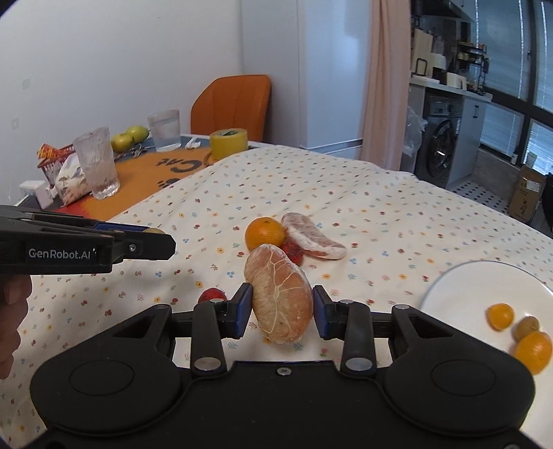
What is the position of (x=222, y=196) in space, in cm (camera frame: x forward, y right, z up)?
(36.9, -9.0, 4.7)

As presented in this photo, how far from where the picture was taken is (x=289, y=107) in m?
0.95

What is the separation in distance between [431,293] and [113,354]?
0.20m

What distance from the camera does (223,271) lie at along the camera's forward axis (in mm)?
246

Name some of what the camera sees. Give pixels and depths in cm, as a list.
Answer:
- peeled pinkish pomelo wedge (279, 297): 12.9 cm

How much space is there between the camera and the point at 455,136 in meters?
1.53

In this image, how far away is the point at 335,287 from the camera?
22.6 centimetres

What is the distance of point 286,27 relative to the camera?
2.519 ft

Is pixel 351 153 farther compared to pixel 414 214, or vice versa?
pixel 351 153

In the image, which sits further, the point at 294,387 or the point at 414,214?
the point at 414,214

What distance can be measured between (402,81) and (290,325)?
3.958ft

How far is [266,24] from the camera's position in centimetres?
84.4

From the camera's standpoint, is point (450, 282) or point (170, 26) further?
point (170, 26)

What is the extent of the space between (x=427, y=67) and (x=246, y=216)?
1671 mm

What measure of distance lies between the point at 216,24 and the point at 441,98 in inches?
53.54

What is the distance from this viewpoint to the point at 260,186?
1.288 ft

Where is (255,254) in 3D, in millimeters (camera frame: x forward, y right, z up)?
(157, -17, -15)

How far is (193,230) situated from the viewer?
1.001ft
